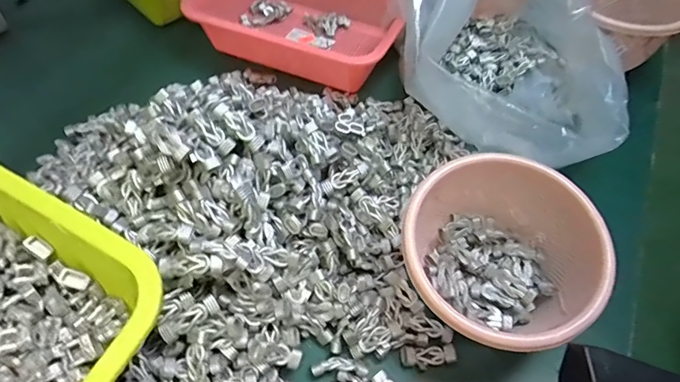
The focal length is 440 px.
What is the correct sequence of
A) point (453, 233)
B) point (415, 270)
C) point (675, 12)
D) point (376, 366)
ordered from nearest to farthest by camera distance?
1. point (415, 270)
2. point (376, 366)
3. point (453, 233)
4. point (675, 12)

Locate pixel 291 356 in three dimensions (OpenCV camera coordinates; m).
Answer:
(-0.038, 0.129, 0.349)

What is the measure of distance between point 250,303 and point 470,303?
182 mm

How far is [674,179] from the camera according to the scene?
1172 mm

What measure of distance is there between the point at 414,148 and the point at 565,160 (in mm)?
147

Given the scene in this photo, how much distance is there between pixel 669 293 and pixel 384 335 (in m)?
1.21

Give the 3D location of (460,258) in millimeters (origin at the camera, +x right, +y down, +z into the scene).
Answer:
(104, 59, 388)

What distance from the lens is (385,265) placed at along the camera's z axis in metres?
0.41

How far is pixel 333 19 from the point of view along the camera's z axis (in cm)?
61.8

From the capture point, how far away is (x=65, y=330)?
0.903 ft

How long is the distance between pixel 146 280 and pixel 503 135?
34.0 centimetres

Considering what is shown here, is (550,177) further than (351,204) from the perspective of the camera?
No

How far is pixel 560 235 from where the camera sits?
1.239ft

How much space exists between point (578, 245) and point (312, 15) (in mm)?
458

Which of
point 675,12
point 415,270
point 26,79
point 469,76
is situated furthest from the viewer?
point 675,12

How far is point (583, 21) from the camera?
45.7 cm

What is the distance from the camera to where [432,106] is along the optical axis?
0.45m

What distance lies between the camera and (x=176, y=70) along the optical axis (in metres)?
0.57

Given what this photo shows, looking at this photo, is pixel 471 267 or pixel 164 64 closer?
pixel 471 267

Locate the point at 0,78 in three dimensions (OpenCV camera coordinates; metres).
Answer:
(-0.436, -0.145, 0.567)

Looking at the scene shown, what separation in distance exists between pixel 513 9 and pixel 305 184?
378mm

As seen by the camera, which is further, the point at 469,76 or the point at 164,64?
the point at 164,64

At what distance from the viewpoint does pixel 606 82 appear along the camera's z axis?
0.45 metres
